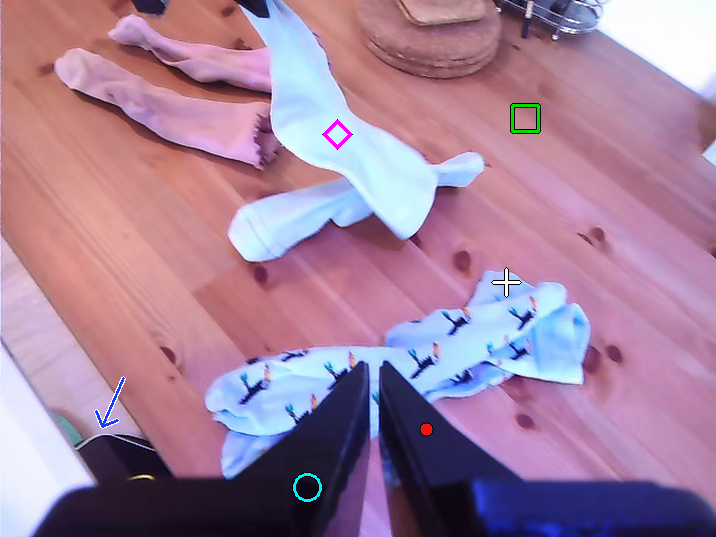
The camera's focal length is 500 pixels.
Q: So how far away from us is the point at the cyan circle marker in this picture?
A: 0.06 m
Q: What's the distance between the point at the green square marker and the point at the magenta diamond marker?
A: 0.30 m
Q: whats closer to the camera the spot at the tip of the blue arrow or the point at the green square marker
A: the point at the green square marker
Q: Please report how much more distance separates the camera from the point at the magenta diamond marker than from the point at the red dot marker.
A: 0.29 m
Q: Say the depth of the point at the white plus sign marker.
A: 0.44 m
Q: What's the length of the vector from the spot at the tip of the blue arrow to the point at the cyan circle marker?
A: 1.24 m
